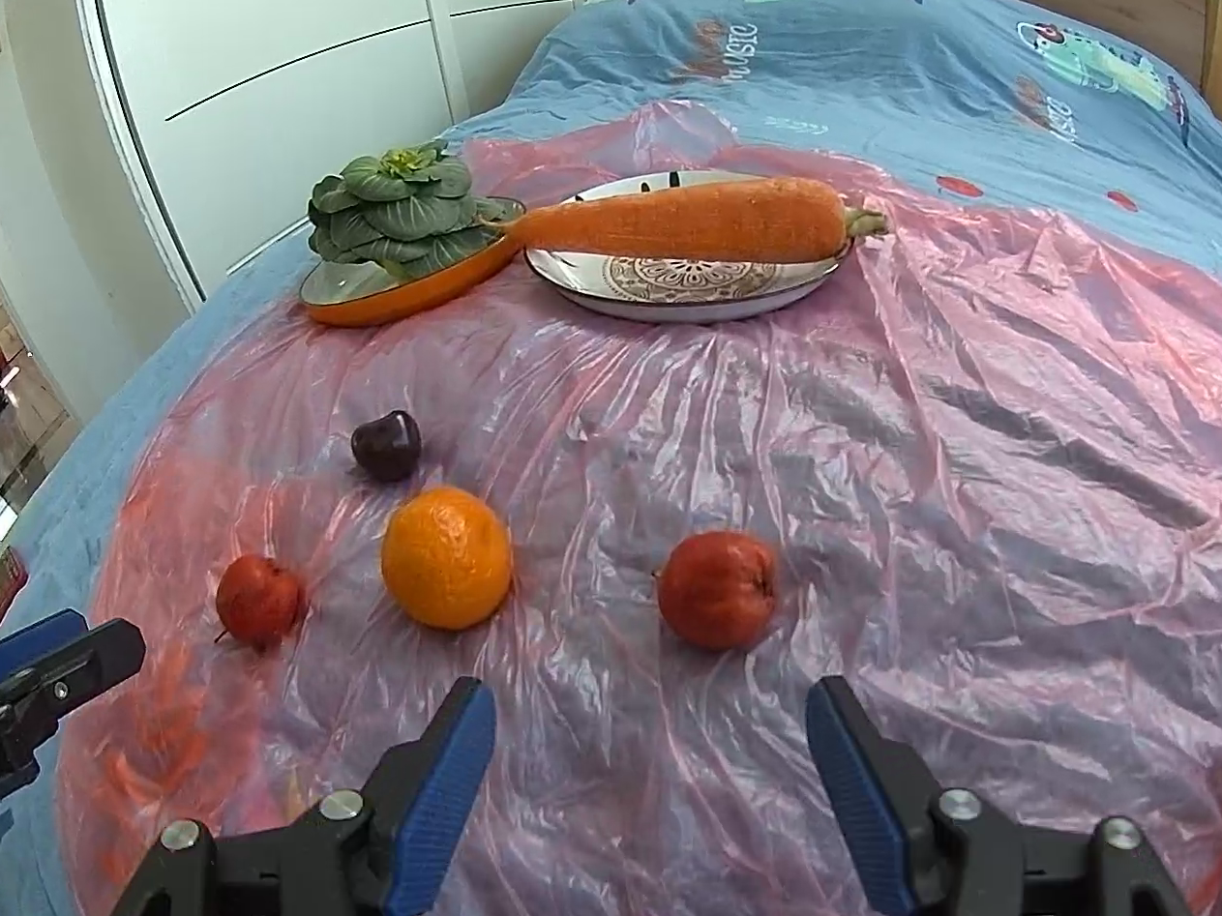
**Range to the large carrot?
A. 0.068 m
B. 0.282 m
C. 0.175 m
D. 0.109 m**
B

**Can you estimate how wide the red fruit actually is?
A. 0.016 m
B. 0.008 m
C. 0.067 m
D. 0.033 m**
D

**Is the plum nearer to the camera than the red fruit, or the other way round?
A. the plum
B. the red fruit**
B

